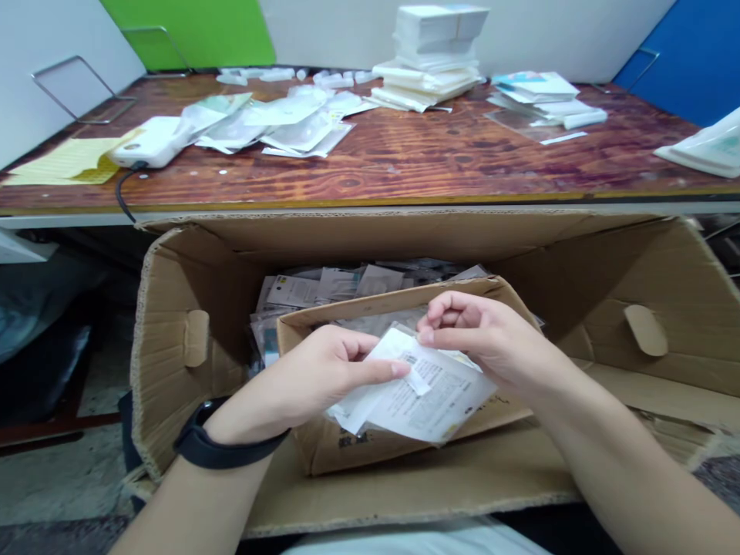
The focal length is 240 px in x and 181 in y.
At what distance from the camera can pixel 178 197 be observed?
1.034ft

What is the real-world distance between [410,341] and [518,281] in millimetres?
540

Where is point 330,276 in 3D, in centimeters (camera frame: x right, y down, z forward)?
(-9.1, -0.3, 56.2)

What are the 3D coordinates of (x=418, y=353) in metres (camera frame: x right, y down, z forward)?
(0.039, 0.080, 0.191)

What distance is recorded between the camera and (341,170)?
1.149 ft

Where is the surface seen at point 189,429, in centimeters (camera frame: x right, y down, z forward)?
(-10.6, 11.9, 14.3)

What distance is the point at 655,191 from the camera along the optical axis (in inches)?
13.01

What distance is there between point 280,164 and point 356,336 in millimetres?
350

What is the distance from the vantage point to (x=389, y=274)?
53.8cm

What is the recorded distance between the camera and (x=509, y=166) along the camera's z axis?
0.358 m

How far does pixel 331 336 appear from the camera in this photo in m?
0.177

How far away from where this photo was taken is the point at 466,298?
0.662 feet

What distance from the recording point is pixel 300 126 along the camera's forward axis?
37.0cm

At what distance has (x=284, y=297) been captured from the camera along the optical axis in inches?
21.20

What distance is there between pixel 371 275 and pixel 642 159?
1.676ft

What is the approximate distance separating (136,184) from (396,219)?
0.358 m

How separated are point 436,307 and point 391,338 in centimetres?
5.1
